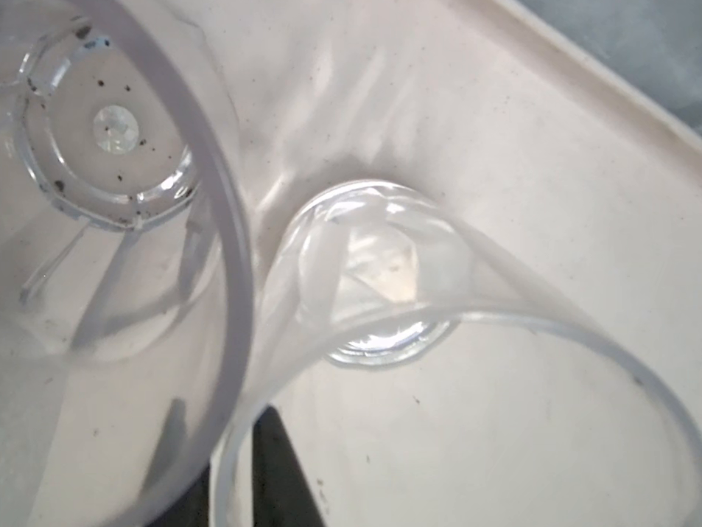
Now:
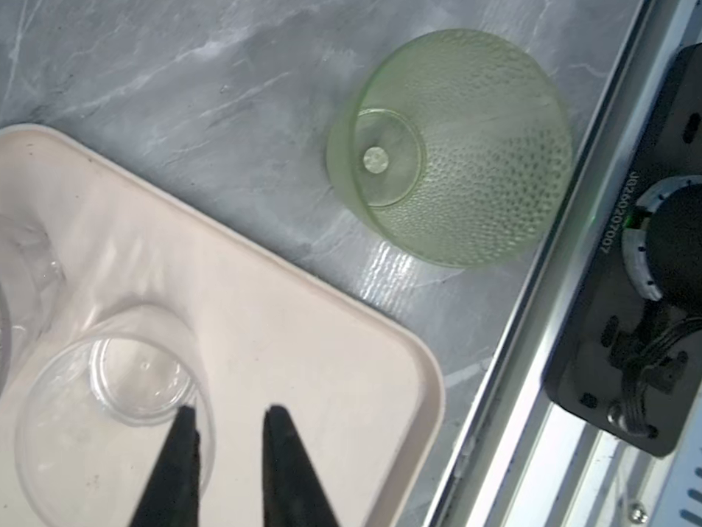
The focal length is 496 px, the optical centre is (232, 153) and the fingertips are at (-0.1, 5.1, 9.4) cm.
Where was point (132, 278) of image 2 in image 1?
[357, 128]
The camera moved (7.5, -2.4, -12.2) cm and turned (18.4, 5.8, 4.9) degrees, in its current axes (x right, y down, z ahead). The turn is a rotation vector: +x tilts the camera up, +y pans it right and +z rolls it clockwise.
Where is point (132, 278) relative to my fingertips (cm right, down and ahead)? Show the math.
In image 1: (357, 128)
Lens distortion: small
Without the rotation = (357, 128) rotated by (-18.4, -5.8, -4.9) degrees = (312, 281)
Disparity in x = 312 − 132 = 180 px
Pixels from centre = 312 − 232 = 80 px
Depth = (focal length × move right − pixels from centre × move ahead) ÷ disparity = (496 × 7.5 − 80 × (-12.2)) ÷ 180 = (3720 − (-976)) ÷ 180 = 4696 ÷ 180 = 26.1 cm
Right of the camera ≈ -5.2 cm
Down from the camera ≈ 6.1 cm
From the fingertips = (right, down, depth) − fingertips = (-5.2, 6.1, 26.1) − (-0.1, 5.1, 9.4) = (-5.1, 1.0, 16.7) cm
Would the fingertips close on that exact spot? no
